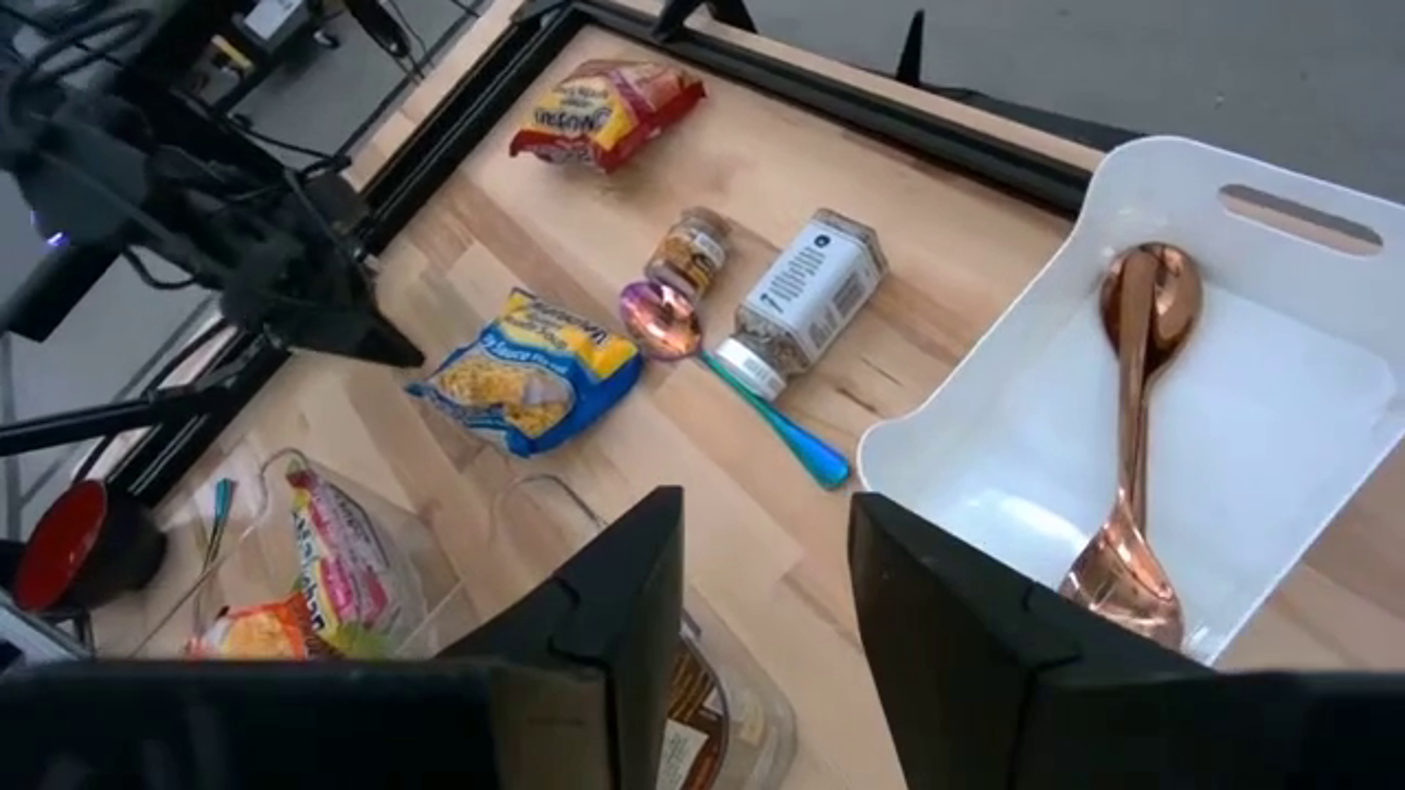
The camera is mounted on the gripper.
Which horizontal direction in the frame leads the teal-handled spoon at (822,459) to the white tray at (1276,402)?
Right.
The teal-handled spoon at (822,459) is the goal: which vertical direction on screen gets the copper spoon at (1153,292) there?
Down.
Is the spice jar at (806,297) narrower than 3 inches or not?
Yes.
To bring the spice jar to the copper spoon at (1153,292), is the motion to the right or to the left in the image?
Right.
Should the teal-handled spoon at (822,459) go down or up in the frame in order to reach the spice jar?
Up.
